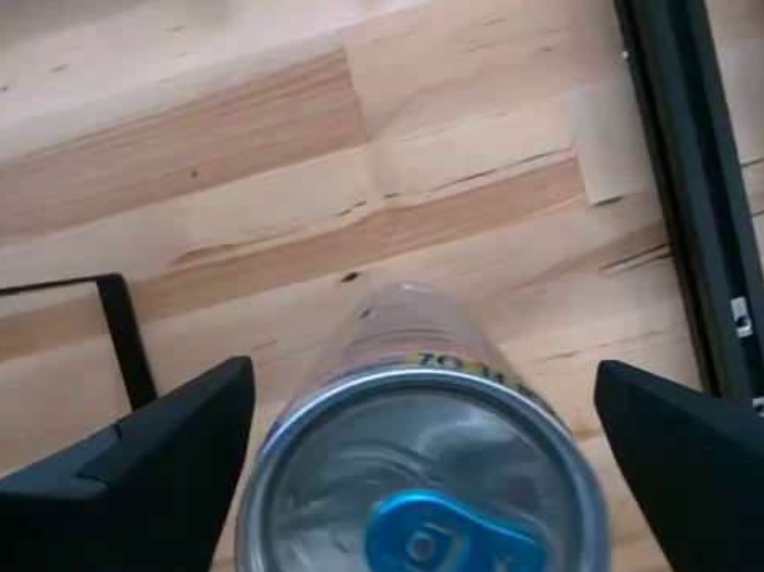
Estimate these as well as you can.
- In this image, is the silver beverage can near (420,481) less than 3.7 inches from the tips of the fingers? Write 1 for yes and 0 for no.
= 1
